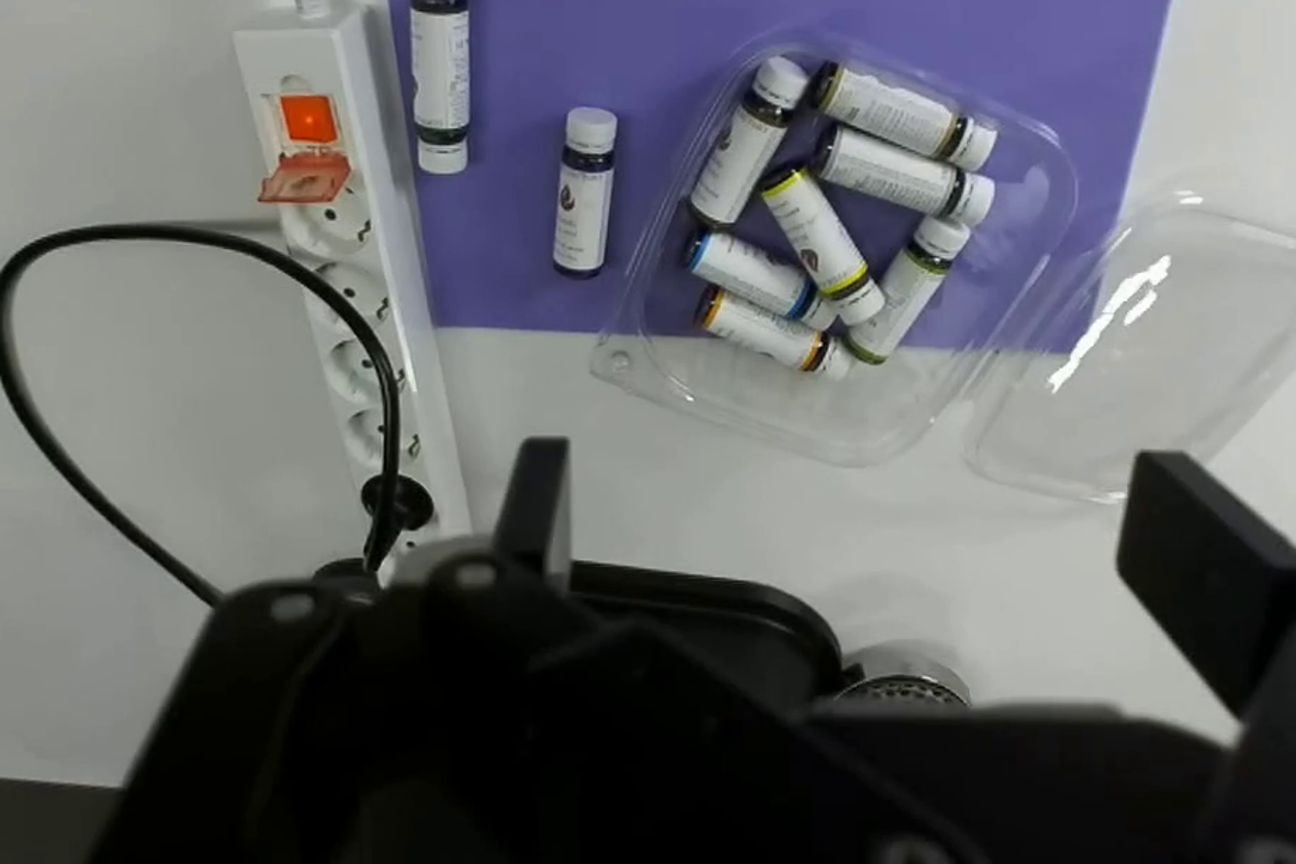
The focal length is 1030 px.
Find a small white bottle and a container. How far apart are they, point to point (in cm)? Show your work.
Small white bottle: pixel (588, 158), depth ~ 45.7 cm
Container: pixel (1108, 348), depth ~ 51.2 cm
Gap across the image ~ 26.7 cm
Depth gap = 51.2 - 45.7 = 5.5 cm
Straight-line distance = sqrt(gap across the image**2 + depth gap**2) = sqrt(26.7**2 + 5.5**2) = 27.3 cm
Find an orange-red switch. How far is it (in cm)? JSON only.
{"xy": [307, 109], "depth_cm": 44.3}
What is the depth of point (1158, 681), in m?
0.644
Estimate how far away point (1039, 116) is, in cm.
45.0
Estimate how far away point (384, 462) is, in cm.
52.1
